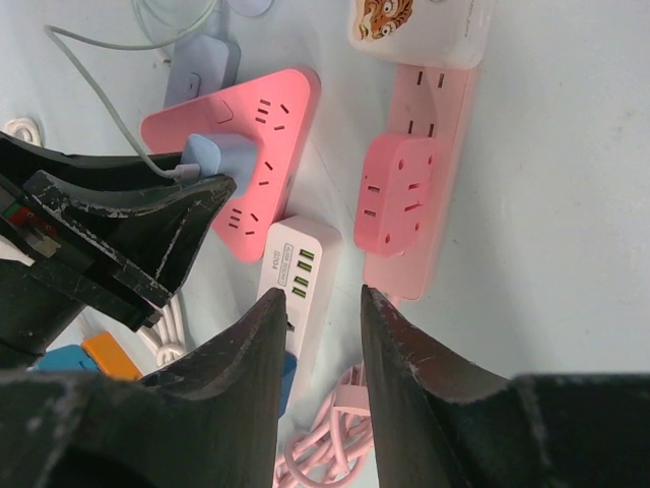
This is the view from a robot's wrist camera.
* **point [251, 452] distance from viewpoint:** 3.0 inches
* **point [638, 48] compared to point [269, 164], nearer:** point [638, 48]
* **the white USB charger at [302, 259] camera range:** 12.7 inches
